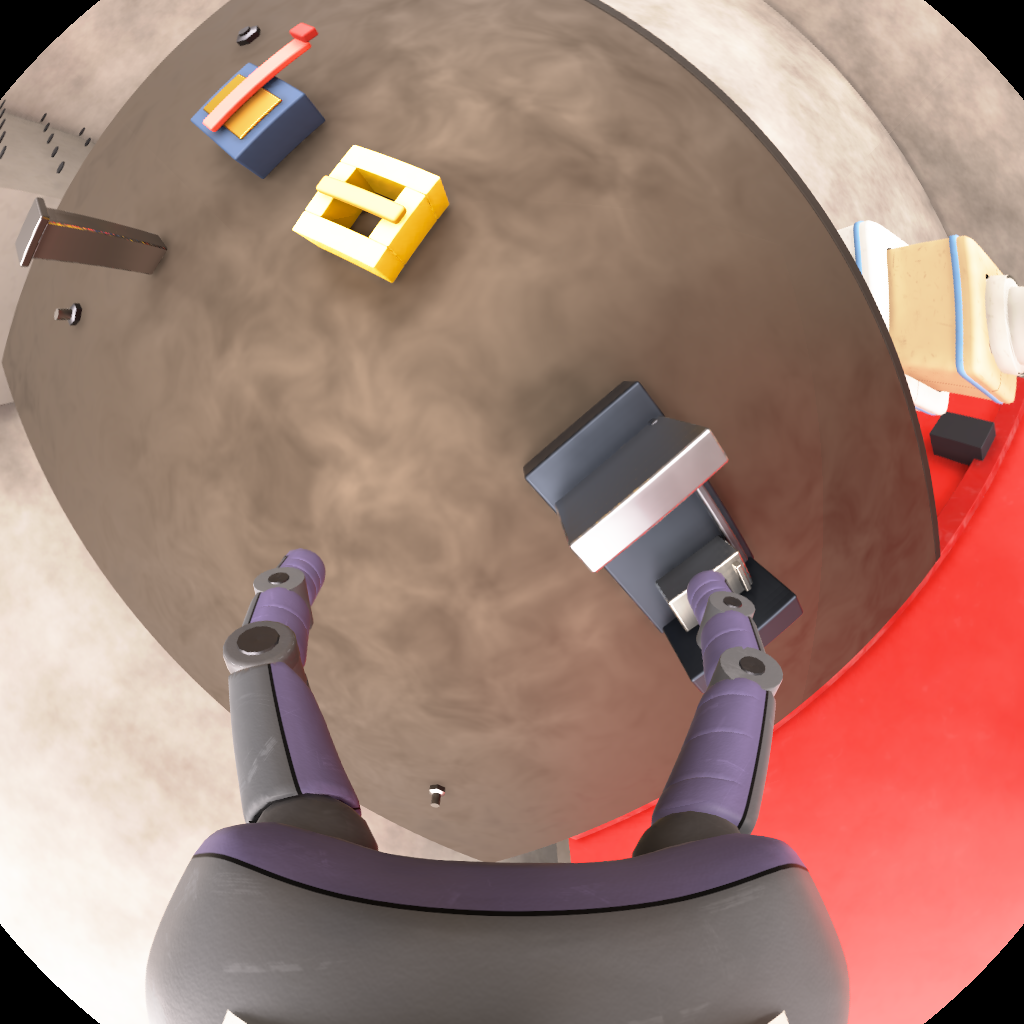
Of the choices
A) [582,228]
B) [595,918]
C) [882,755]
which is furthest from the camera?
[882,755]

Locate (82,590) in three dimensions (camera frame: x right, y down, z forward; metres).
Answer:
(-0.999, 0.183, 0.515)

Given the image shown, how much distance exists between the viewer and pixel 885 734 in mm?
384

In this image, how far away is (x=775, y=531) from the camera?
24.7cm

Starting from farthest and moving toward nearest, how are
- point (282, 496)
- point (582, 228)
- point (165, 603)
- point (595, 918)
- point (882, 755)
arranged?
point (882, 755) > point (165, 603) > point (282, 496) > point (582, 228) > point (595, 918)

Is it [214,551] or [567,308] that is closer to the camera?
[567,308]

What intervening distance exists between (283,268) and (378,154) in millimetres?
95

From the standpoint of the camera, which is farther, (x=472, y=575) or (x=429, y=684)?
(x=429, y=684)

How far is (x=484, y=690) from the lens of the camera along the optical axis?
11.31 inches

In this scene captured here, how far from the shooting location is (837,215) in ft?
2.470

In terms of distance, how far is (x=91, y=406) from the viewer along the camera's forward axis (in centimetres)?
20.6

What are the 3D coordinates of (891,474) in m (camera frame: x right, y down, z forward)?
(0.332, -0.033, 0.233)

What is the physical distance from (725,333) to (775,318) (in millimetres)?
45

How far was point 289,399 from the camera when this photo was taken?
21.7 centimetres

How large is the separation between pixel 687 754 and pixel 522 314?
0.706 feet

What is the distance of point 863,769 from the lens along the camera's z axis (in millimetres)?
374

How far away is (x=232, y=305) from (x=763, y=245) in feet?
1.172

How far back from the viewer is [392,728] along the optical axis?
0.304 metres

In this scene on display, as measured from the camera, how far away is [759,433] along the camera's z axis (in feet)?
0.739

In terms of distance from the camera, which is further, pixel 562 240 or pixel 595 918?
pixel 562 240

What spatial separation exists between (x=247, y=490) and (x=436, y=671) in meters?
0.193

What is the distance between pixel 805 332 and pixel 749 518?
0.460 ft

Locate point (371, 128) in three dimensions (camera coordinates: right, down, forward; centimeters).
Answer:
(-9.1, -24.8, 15.9)
